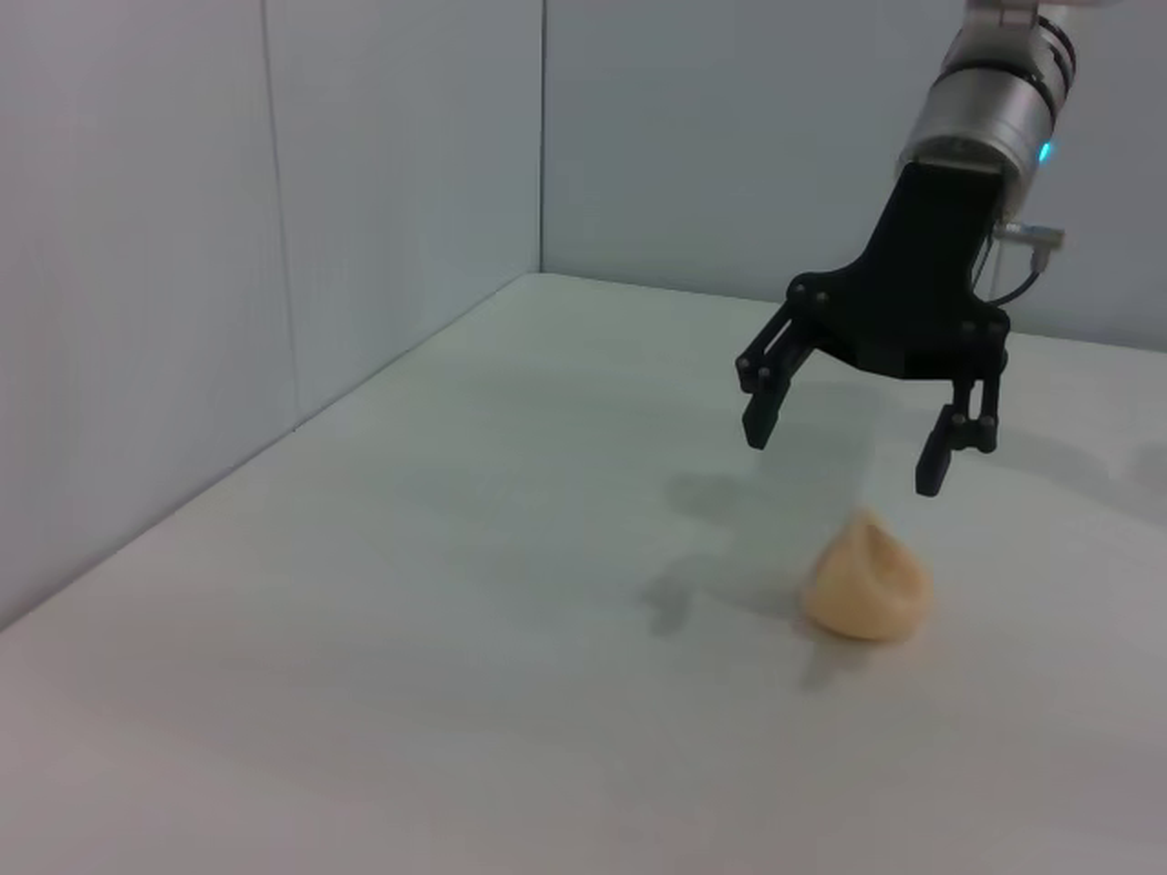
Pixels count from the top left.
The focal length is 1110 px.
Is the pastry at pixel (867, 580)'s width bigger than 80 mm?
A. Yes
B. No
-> B.
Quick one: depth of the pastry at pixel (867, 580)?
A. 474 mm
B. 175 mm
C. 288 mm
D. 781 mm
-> A.
